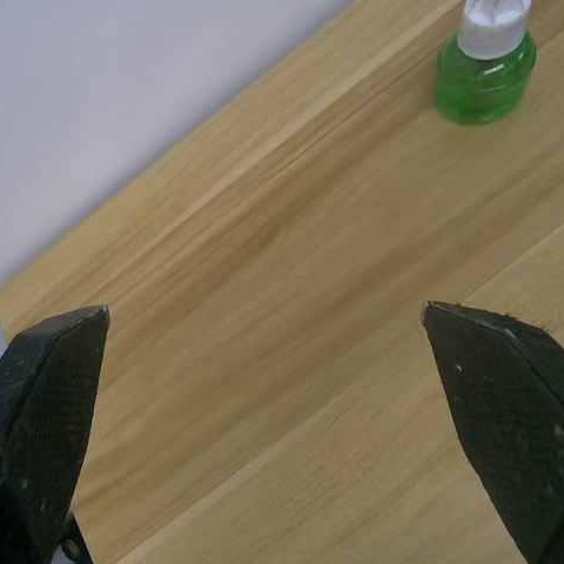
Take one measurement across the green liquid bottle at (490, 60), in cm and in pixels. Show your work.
Actual size ≈ 4.4 cm
Edge pixels: (440, 56), (533, 65)
Apparent size = √((533 - 440)² + (65 - 56)²) = 93 px
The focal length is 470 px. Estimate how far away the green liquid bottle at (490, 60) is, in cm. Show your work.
Distance from the camera = focal length · actual size / apparent size = 470 · 4.4 / 93 = 22.2 cm
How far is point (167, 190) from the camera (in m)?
0.33
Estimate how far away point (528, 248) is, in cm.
23.0
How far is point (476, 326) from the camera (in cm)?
8.2
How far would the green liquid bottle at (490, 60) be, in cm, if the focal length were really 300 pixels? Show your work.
Distance from the camera = focal length · actual size / apparent size = 300 · 4.4 / 93 = 14.2 cm
